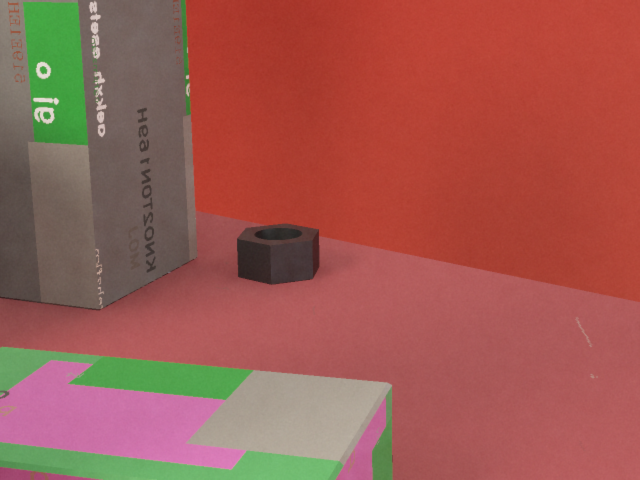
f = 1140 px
point (139, 142) range from camera = 36.7 cm
farther one between point (347, 343) and point (195, 238) = point (195, 238)
the nut at (278, 253) farther than point (66, 397) by = 15.4 cm
est. distance the nut at (278, 253) to point (12, 9) = 11.3 cm
true distance point (195, 238) to point (131, 87) = 6.9 cm
